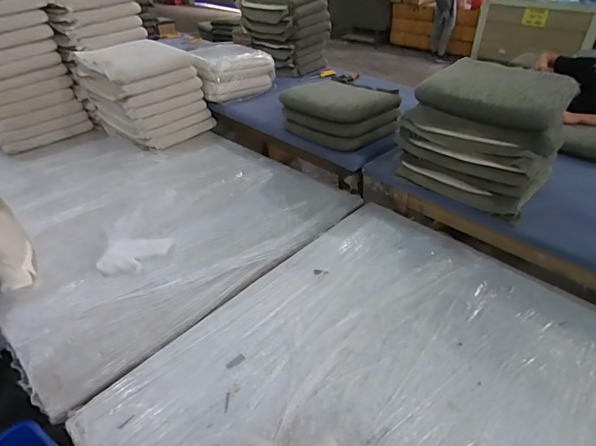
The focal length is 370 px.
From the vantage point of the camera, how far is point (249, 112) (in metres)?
1.911

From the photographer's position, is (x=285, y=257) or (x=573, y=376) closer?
(x=573, y=376)

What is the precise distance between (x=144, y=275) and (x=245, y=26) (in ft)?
6.412

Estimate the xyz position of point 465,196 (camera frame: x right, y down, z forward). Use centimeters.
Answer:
(58.3, -9.2, 124.6)

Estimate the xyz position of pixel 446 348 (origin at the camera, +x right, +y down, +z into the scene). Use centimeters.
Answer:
(40.3, 33.8, 97.4)

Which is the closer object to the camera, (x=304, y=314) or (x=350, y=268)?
(x=304, y=314)

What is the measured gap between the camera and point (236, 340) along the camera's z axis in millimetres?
1021

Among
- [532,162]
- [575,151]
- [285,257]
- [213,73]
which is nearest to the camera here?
[532,162]

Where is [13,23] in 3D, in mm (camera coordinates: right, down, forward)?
(-1268, -895, 1748)

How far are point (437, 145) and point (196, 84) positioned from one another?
53.02 inches

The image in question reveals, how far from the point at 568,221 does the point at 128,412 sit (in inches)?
51.24

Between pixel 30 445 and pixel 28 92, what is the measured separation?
161.3 cm

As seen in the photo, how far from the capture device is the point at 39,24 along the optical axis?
1.818 m

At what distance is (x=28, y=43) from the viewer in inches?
71.92

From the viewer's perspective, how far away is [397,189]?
4.877ft

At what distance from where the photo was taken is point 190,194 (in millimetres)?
1591

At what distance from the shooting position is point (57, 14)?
71.94 inches

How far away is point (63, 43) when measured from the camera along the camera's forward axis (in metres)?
1.909

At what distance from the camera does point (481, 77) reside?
1260 mm

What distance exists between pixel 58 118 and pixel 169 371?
171.8cm

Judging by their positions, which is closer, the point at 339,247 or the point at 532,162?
the point at 532,162

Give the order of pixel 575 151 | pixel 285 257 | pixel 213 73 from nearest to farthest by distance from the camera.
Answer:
pixel 285 257
pixel 575 151
pixel 213 73

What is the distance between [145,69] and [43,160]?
68.8 centimetres
